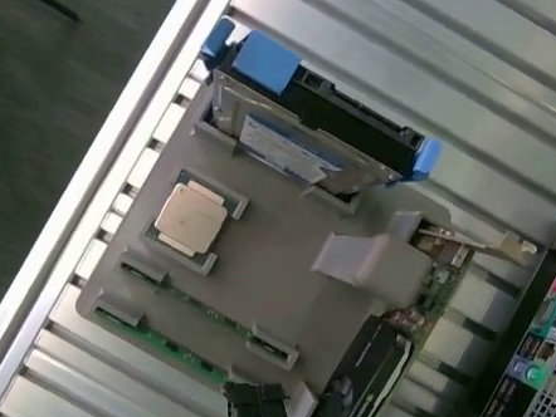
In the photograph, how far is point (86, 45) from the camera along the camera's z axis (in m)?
1.21

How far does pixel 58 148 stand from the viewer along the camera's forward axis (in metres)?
1.18

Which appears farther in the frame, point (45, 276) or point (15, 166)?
point (15, 166)

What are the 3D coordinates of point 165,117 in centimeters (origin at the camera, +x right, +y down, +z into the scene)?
(-8.7, -7.1, 37.9)

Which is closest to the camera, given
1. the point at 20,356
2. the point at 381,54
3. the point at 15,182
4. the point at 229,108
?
the point at 229,108

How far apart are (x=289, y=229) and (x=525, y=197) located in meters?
0.19

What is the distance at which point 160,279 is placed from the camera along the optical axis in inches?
13.43

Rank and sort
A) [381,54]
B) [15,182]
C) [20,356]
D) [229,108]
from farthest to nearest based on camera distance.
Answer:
1. [15,182]
2. [381,54]
3. [20,356]
4. [229,108]

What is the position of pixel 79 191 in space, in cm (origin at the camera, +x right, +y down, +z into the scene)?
(-15.2, -1.3, 36.7)

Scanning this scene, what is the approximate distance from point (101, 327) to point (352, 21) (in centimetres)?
30.6

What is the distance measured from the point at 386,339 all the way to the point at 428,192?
136 millimetres

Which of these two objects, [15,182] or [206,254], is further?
[15,182]

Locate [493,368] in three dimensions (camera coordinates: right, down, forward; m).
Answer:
(0.161, 0.120, 0.383)

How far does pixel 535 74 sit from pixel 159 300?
13.57 inches

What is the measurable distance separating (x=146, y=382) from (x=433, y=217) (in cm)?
25.2

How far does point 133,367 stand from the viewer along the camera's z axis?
365mm

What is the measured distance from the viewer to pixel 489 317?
1.312ft

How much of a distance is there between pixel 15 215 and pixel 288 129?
1116 millimetres

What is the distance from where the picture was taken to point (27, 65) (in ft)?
3.89

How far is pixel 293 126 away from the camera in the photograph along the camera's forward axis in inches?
9.55

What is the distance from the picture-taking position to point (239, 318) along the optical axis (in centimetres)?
36.9

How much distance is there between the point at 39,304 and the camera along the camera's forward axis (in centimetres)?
36.0

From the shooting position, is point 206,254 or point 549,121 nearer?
point 206,254
